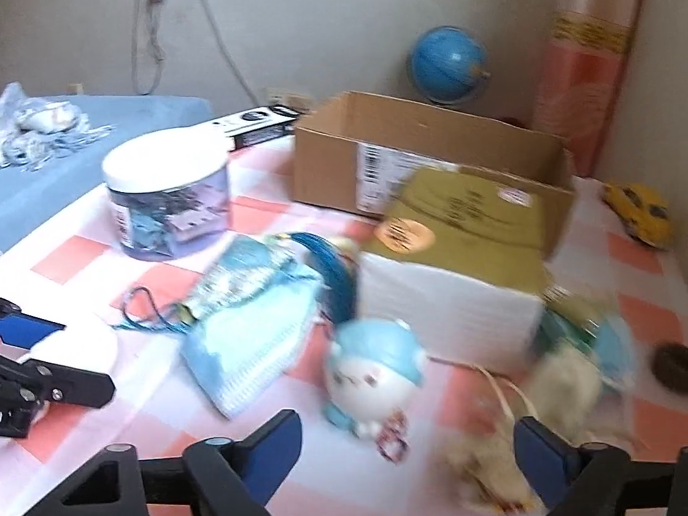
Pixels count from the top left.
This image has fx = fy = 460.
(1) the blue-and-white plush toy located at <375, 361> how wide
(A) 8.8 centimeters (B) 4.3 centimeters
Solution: (B)
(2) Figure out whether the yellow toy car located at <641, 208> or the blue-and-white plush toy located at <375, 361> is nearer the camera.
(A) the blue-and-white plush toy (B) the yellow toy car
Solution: (A)
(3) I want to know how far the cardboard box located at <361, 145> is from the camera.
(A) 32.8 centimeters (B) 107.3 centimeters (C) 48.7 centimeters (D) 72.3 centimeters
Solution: (A)
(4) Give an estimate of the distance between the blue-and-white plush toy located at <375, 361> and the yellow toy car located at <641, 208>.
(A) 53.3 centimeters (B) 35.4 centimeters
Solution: (B)
